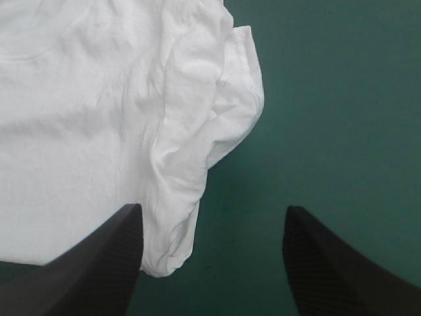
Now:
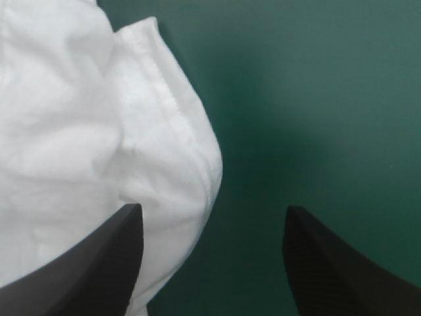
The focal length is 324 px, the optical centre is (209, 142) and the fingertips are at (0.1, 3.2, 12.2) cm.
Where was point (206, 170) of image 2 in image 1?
[258, 99]
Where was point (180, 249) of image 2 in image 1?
[241, 130]
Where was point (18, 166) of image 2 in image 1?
[180, 68]
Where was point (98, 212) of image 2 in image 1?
[208, 101]
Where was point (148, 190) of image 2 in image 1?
[227, 103]
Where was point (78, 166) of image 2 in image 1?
[205, 76]
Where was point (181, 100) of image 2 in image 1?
[251, 67]
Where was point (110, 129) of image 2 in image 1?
[218, 68]
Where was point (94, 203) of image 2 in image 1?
[208, 96]
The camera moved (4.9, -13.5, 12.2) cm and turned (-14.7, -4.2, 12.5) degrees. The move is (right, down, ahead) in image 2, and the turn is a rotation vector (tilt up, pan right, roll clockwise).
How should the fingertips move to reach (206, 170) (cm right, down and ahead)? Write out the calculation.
Same point in image 1: (258, 99)
Lens distortion: small
Corrected for the turn = (258, 99) rotated by (14.7, 4.2, -12.5) degrees = (266, -5)
Disparity in y = -5 - 170 = -175 px
Pixels from centre = -5 - 142 = -147 px
Depth = (focal length * move down - pixels from centre * move ahead) / disparity = (324 * (-13.5) - (-147) * 12.2) / (-175) = (-4374 - (-1793.4)) / (-175) = -2580.6 / (-175) = 14.7 cm
Right of the camera = (x - centre x) * depth / focal length = (206 - 209) * 14.7 / 324 = -0.1 cm
Down from the camera = (y - centre y) * depth / focal length = (170 - 142) * 14.7 / 324 = 1.3 cm
From the fingertips = (right, down, depth) - fingertips = (-0.1, 1.3, 14.7) - (0.1, 3.2, 12.2) = (-0.2, -1.9, 2.5) cm
If I closed now, would that point be between the fingertips? no
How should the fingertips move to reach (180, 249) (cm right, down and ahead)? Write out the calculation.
Same point in image 1: (241, 130)
Lens distortion: small
Corrected for the turn = (241, 130) rotated by (14.7, 4.2, -12.5) degrees = (254, 34)
Disparity in y = 34 - 249 = -215 px
Pixels from centre = 34 - 142 = -108 px
Depth = (focal length * move down - pixels from centre * move ahead) / disparity = (324 * (-13.5) - (-108) * 12.2) / (-215) = (-4374 - (-1317.6)) / (-215) = -3056.4 / (-215) = 14.2 cm
Right of the camera = (x - centre x) * depth / focal length = (180 - 209) * 14.2 / 324 = -1.3 cm
Down from the camera = (y - centre y) * depth / focal length = (249 - 142) * 14.2 / 324 = 4.7 cm
From the fingertips = (right, down, depth) - fingertips = (-1.3, 4.7, 14.2) - (0.1, 3.2, 12.2) = (-1.4, 1.5, 2.0) cm
If I closed now, would that point be between the fingertips? no
